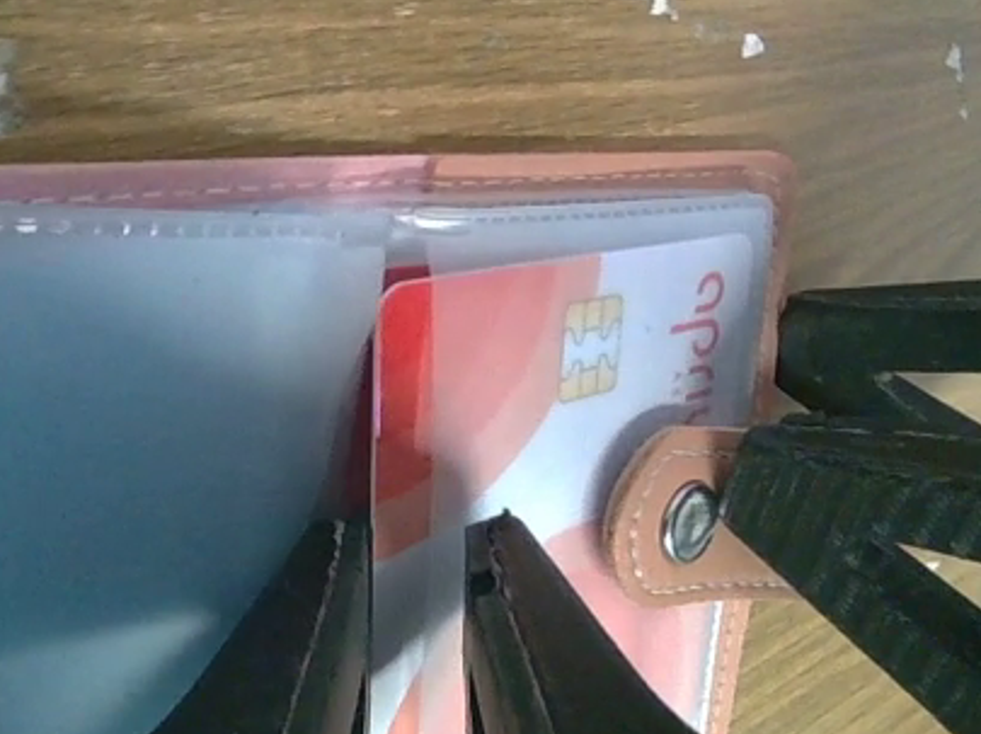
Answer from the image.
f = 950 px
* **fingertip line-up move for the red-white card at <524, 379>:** 11 millimeters to the right, then 16 millimeters up
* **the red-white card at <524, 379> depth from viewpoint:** 99 millimeters
